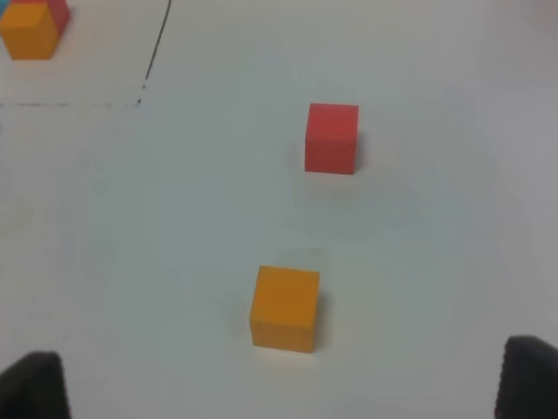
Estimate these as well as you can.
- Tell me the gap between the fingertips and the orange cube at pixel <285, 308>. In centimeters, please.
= 23.7
